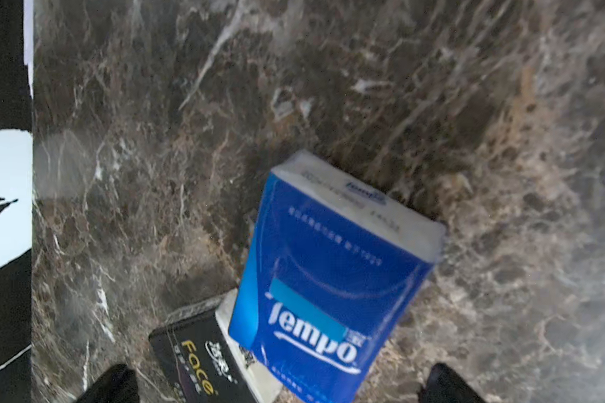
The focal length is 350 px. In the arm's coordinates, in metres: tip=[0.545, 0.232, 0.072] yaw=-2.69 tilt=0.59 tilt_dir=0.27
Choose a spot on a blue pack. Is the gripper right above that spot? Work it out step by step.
Blue pack: at (332, 287)
Spot straight below the gripper: (317, 320)
Error right in the picture ~ 0.004 m
Error up in the picture ~ 0.013 m
Picture right, in the arm's axes = (cos(yaw), sin(yaw)) = (cos(-2.69), sin(-2.69)) = (-0.900, -0.436)
Picture up, in the arm's axes = (-sin(yaw), cos(yaw)) = (0.436, -0.900)
Move = error right * picture right + error up * picture up = 0.004 * (-0.900, -0.436) + 0.013 * (0.436, -0.900) = (0.002, -0.013) m
Target = tip + move = (0.545, 0.232) + (0.002, -0.013) = (0.547, 0.219) m
Distance to move = sqrt(0.002**2 + (-0.013)**2) = 0.013 m
Lined up (within 0.02 m)? 0.013 < 0.02, so yes
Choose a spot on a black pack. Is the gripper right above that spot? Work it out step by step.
Black pack: at (207, 359)
Spot straight below the gripper: (317, 320)
Error right in the picture ~ -0.057 m
Error up in the picture ~ -0.054 m
Picture right, in the arm's axes = (cos(yaw), sin(yaw)) = (cos(-2.69), sin(-2.69)) = (-0.900, -0.436)
Picture up, in the arm's axes = (-sin(yaw), cos(yaw)) = (0.436, -0.900)
Move = error right * picture right + error up * picture up = -0.057 * (-0.900, -0.436) + (-0.054) * (0.436, -0.900) = (0.028, 0.073) m
Target = tip + move = (0.545, 0.232) + (0.028, 0.073) = (0.573, 0.305) m
Distance to move = sqrt(0.028**2 + 0.073**2) = 0.078 m
Lined up (within 0.02 m)? 0.078 >= 0.02, so no
